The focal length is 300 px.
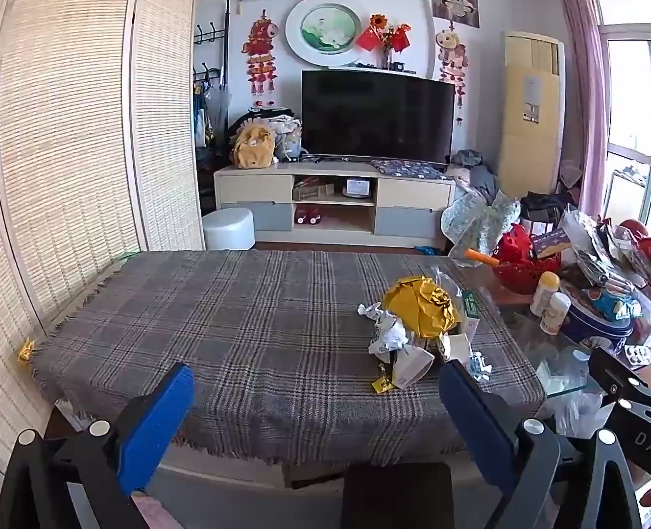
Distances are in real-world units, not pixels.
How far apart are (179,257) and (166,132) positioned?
584 millimetres

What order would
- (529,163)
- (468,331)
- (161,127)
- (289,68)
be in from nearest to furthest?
(468,331)
(161,127)
(529,163)
(289,68)

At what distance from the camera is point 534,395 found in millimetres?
374

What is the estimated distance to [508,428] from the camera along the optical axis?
0.066 m

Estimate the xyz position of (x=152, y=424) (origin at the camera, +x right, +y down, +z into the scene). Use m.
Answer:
(-0.055, 0.050, 0.074)

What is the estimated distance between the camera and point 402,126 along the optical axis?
1.910 meters

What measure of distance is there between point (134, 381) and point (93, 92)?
82.4 cm

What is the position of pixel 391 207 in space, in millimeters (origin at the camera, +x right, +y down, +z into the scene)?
(394, -344, 1768)

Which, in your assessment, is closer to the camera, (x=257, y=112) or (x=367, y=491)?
(x=367, y=491)

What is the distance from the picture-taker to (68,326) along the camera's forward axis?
0.481 meters

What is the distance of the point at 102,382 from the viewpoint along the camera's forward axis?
36.9 cm

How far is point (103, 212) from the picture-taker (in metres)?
0.766

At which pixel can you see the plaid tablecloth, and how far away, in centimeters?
(221, 317), 55.8 centimeters

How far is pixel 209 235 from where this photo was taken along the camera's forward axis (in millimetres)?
1489

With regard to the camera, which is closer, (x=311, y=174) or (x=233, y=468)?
(x=233, y=468)

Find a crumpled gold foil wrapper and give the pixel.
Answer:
(421,307)

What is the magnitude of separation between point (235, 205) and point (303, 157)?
58.7 centimetres

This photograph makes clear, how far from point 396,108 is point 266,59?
1.010 metres

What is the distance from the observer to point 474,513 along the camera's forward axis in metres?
0.472
